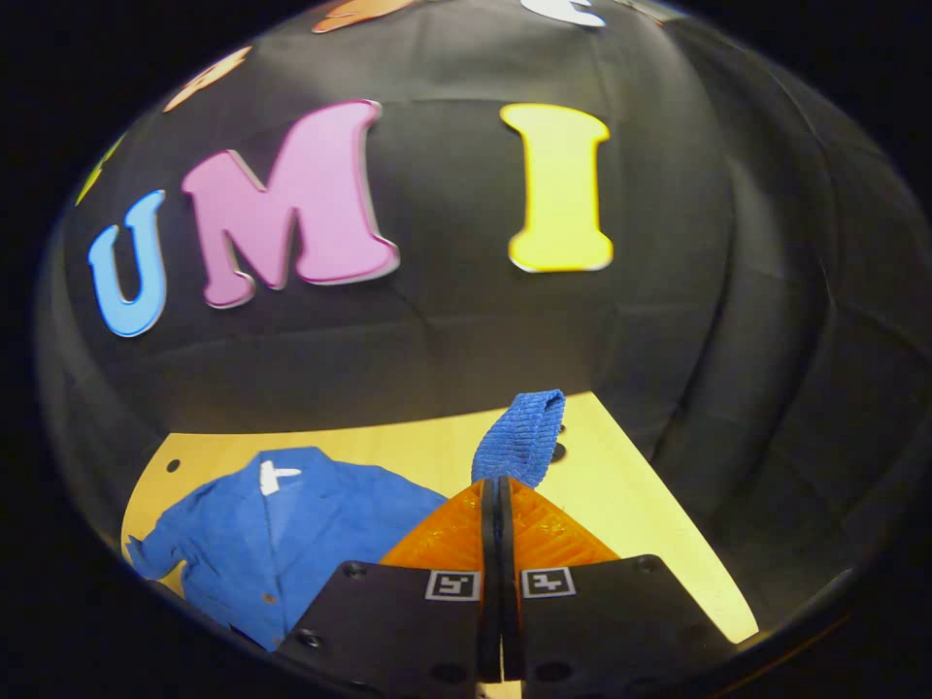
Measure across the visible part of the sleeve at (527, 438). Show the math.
Physical span ≈ 3.7 cm
Endpoints: (490, 429), (554, 445)
Span in pixels = √((554 - 490)² + (445 - 429)²) = 66 px
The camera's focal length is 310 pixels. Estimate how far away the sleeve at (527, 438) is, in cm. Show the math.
Depth = focal length · physical span / span in pixels = 310 · 3.7 / 66 = 17.4 cm
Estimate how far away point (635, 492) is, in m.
0.389
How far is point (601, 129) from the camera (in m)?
0.335
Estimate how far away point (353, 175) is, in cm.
32.0
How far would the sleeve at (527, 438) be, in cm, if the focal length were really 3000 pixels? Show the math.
Depth = focal length · physical span / span in pixels = 3000 · 3.7 / 66 = 168.2 cm
